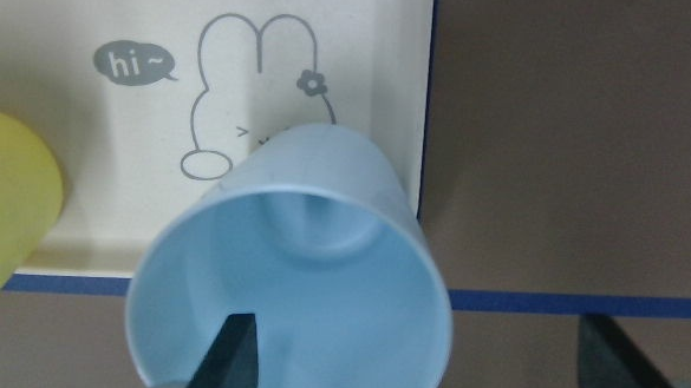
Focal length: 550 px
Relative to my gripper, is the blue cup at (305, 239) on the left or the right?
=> left
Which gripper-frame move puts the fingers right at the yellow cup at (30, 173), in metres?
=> 0.130m left, 0.040m up and 0.027m forward
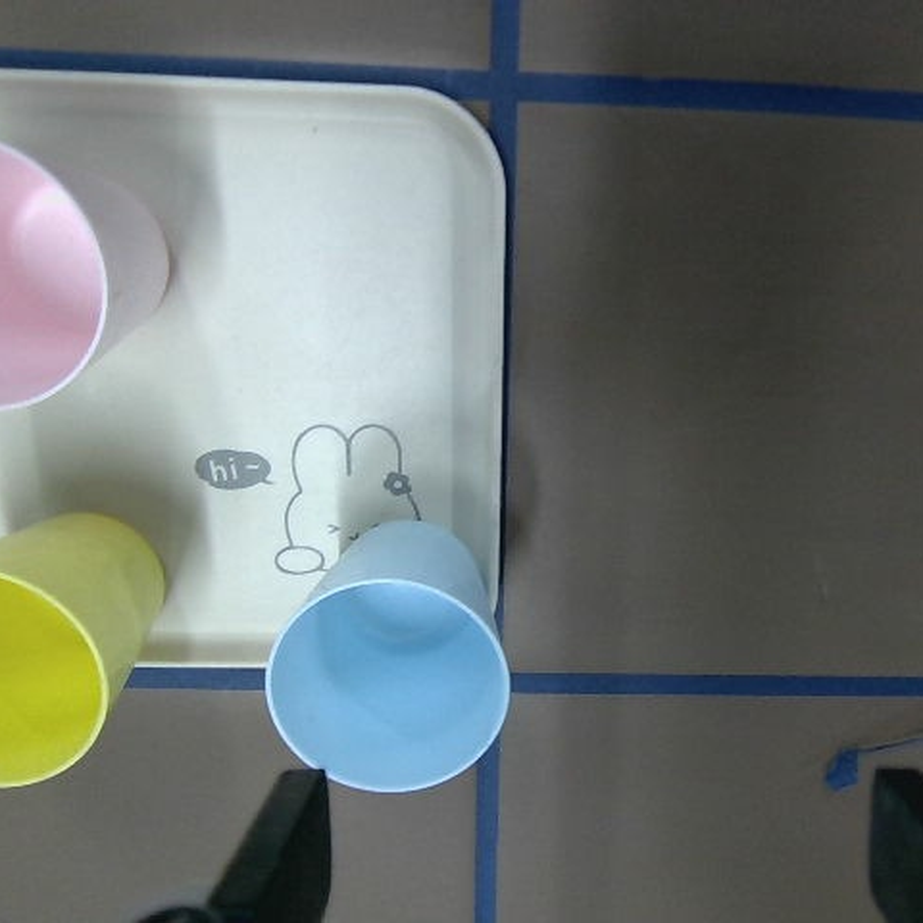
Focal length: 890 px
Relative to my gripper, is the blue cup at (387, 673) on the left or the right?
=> left
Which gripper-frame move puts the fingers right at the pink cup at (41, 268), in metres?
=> 0.188m left, 0.109m up and 0.163m forward
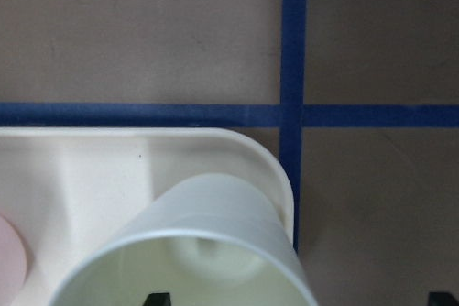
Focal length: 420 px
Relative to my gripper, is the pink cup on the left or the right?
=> left
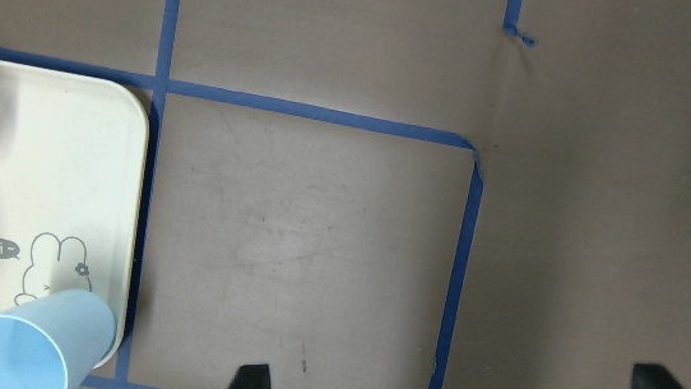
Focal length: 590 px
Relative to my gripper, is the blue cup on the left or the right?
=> left
